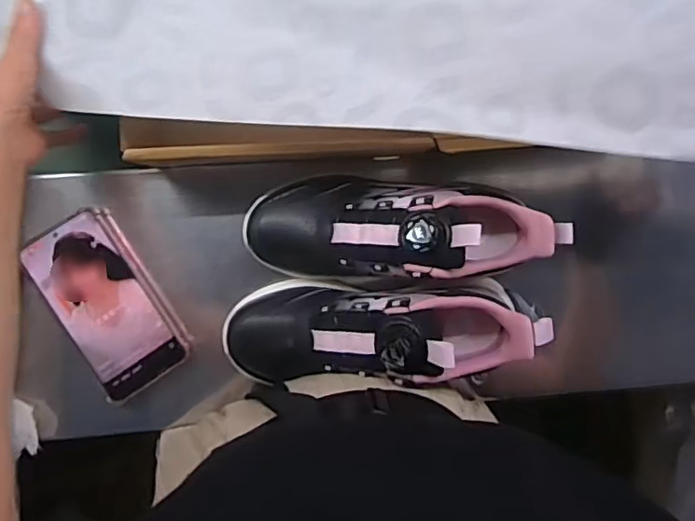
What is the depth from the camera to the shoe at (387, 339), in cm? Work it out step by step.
Edges: (222, 331), (553, 331)
True size across the view ≈ 27.4 cm
Size in pixels = 553 − 222 = 331 px
Focal length ≈ 570 px
Distance = focal length × true size / size in pixels = 570 × 27.4 / 331 = 47.2 cm
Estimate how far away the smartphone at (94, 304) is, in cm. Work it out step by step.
Edges: (57, 224), (158, 379)
True size across the view ≈ 16.5 cm
Size in pixels = √((158 − 57)² + (379 − 224)²) = 185 px
Distance = focal length × true size / size in pixels = 570 × 16.5 / 185 = 50.8 cm
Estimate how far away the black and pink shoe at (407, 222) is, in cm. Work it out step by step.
Edges: (242, 228), (574, 228)
True size across the view ≈ 27.6 cm
Size in pixels = 574 − 242 = 332 px
Distance = focal length × true size / size in pixels = 570 × 27.6 / 332 = 47.4 cm
